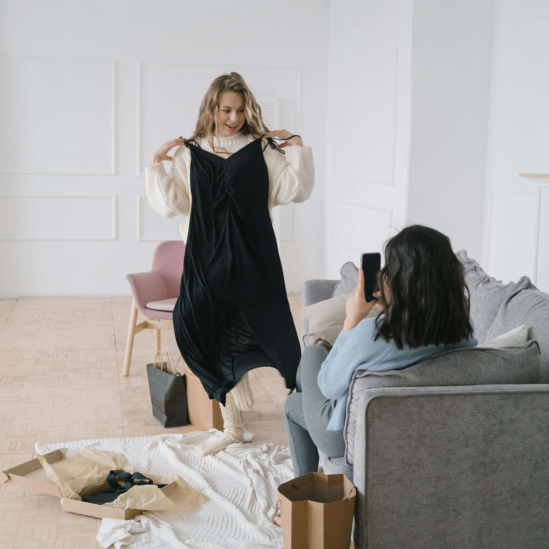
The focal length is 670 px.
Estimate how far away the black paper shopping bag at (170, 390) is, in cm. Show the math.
Opposite edges: (164, 362), (173, 427)
Real size ≈ 28.0 cm
Apparent size = √((173 - 164)² + (427 - 362)²) = 66 px
Distance from the camera = focal length × real size / apparent size = 670 × 28.0 / 66 = 284.2 cm
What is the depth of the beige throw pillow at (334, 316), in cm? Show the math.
Opposite edges: (319, 345), (375, 305)
Real size ≈ 25.5 cm
Apparent size = √((375 - 319)² + (345 - 305)²) = 69 px
Distance from the camera = focal length × real size / apparent size = 670 × 25.5 / 69 = 247.6 cm
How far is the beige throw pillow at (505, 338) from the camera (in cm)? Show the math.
Opposite edges: (477, 347), (526, 325)
Real size ≈ 14.2 cm
Apparent size = √((526 - 477)² + (347 - 325)²) = 54 px
Distance from the camera = focal length × real size / apparent size = 670 × 14.2 / 54 = 176.2 cm
